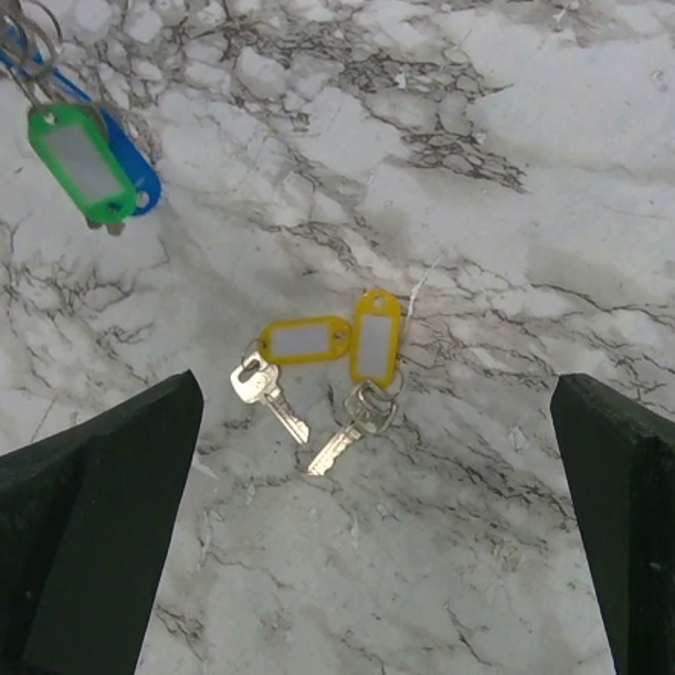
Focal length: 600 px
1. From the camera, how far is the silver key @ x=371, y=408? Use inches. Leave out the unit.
11.2
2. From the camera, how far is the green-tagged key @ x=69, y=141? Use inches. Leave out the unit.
8.2
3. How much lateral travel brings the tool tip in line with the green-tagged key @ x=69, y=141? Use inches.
4.3 to the left
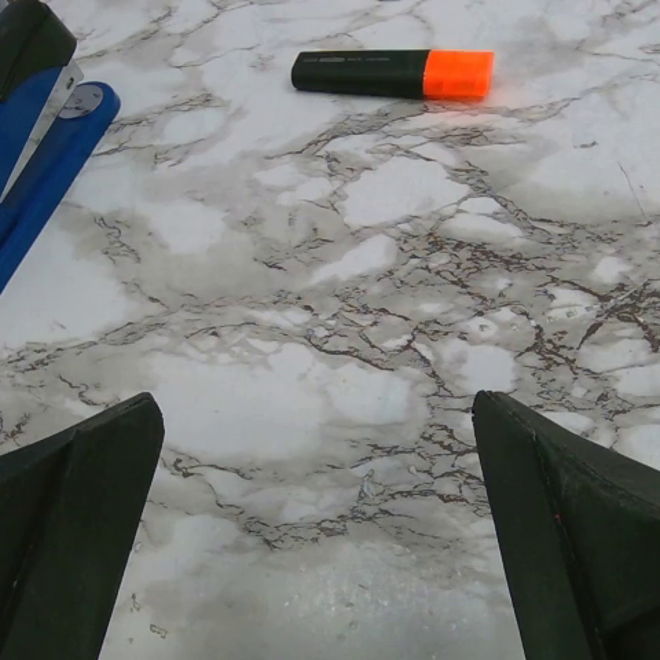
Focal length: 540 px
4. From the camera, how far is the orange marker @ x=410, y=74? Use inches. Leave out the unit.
10.7
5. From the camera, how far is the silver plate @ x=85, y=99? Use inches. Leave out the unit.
11.9
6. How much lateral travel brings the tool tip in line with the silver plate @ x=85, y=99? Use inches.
5.4 to the left
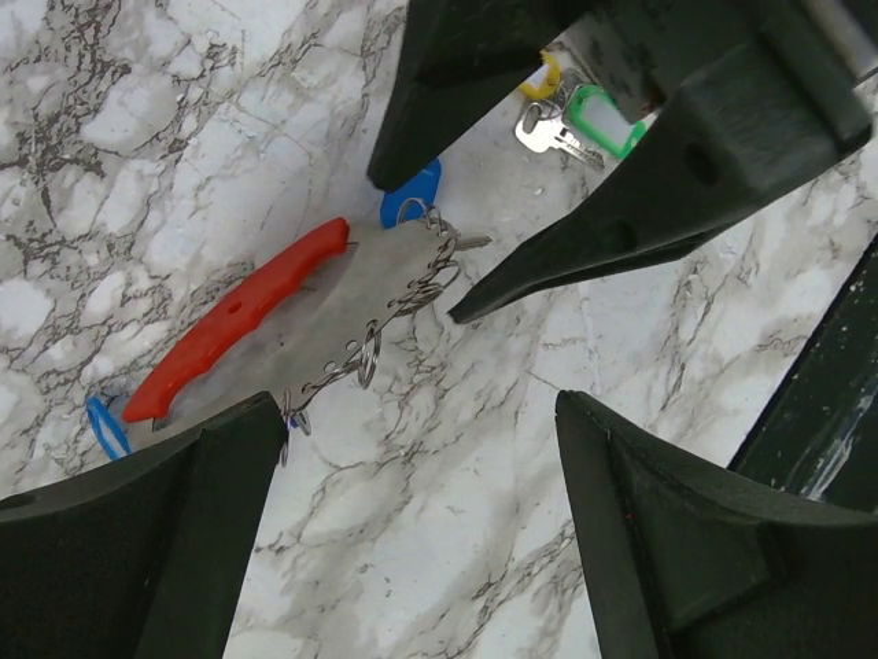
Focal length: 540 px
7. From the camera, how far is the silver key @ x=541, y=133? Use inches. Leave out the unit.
10.4
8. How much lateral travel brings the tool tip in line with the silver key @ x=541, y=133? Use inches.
2.2 to the right
